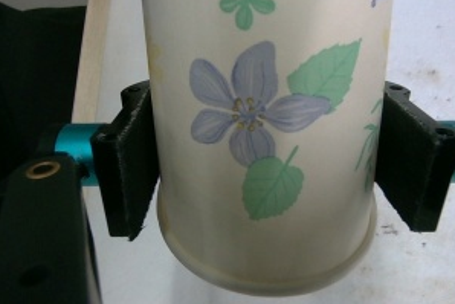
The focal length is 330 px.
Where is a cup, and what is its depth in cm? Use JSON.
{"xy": [267, 8], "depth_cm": 6.3}
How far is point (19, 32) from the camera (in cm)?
30.1
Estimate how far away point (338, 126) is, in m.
0.074
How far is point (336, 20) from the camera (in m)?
0.066
